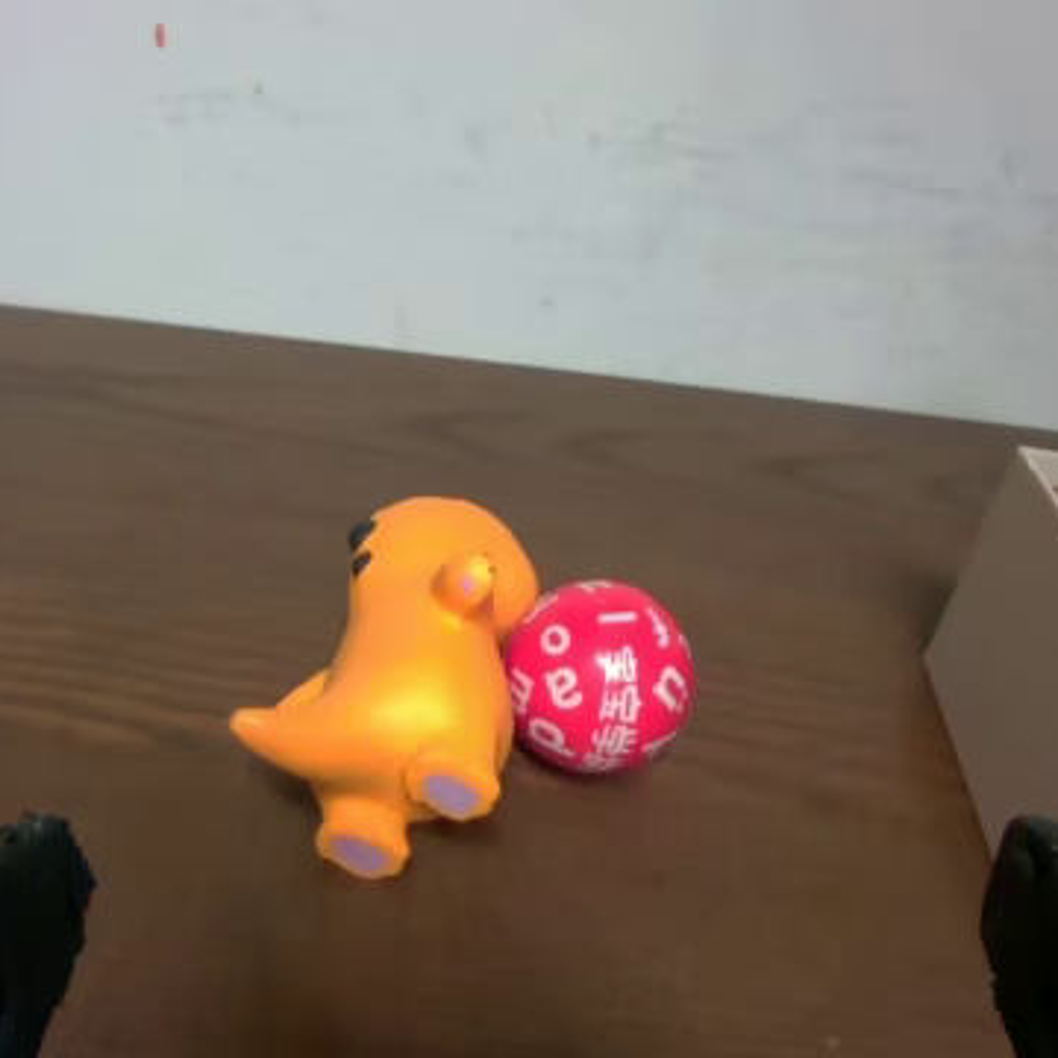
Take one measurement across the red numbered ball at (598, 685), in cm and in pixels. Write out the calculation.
Real size: about 5.9 cm
Opposite edges: (598, 583), (598, 771)
Size in pixels = 771 - 583 = 188 px
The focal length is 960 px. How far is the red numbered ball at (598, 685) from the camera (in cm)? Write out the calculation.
Distance = focal length * real size / size in pixels = 960 * 5.9 / 188 = 30.1 cm
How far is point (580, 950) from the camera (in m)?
0.270
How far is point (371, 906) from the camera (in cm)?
27.3
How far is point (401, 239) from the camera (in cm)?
57.1
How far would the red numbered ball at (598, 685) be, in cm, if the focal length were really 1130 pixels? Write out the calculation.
Distance = focal length * real size / size in pixels = 1130 * 5.9 / 188 = 35.5 cm
